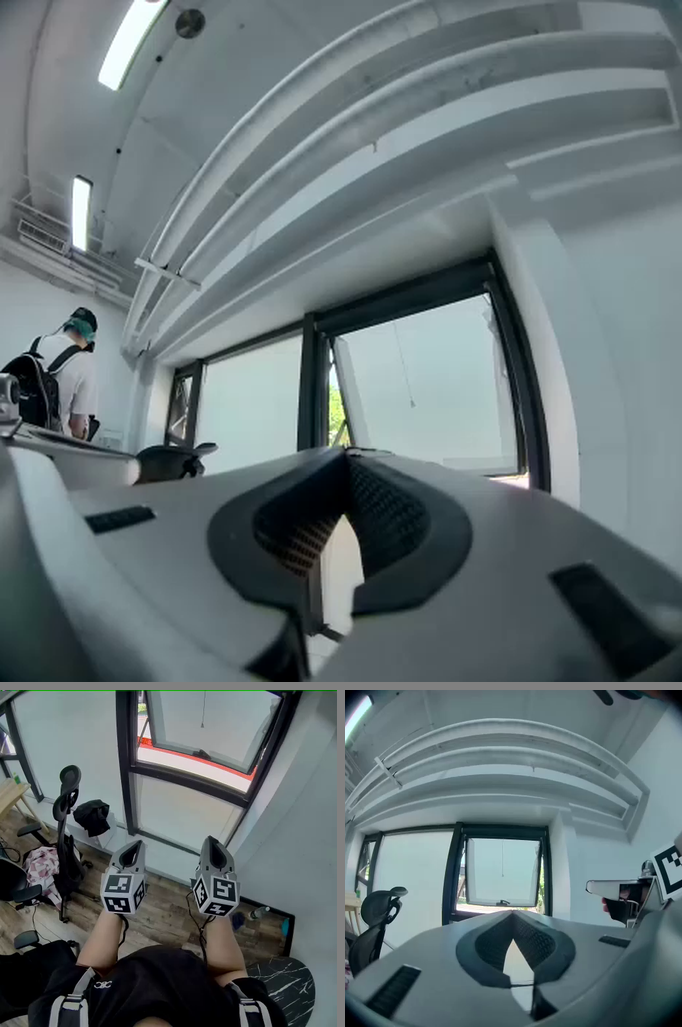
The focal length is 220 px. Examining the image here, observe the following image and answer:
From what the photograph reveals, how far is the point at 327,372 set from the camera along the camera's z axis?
3.669 ft

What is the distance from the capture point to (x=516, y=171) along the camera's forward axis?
0.454 meters

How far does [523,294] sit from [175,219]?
1.390 metres

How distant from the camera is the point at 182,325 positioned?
5.838 ft

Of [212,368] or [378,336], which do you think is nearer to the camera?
[378,336]

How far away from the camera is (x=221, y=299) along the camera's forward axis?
136.9 cm

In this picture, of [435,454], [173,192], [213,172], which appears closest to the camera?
[213,172]

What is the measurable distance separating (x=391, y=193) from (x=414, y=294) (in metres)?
0.413

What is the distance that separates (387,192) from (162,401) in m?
3.243

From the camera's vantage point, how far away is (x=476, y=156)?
1.762ft

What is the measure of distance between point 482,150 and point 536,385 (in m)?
0.787

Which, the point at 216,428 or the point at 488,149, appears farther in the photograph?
the point at 216,428

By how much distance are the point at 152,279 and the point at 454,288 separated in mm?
1783

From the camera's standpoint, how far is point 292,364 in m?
1.336

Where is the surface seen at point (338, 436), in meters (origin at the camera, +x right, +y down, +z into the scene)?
(-0.012, 0.497, 1.097)

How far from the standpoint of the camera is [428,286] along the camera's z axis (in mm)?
845

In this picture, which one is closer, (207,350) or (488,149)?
(488,149)

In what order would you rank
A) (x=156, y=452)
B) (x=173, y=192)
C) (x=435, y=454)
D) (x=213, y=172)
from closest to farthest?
(x=156, y=452) < (x=213, y=172) < (x=435, y=454) < (x=173, y=192)

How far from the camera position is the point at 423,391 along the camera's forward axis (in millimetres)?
958

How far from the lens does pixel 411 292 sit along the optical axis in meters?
0.881

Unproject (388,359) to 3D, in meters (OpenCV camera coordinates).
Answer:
(0.230, 0.089, 1.054)

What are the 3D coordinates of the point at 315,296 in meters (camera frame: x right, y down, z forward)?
(-0.125, -0.218, 1.060)

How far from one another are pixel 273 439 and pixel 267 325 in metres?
0.724
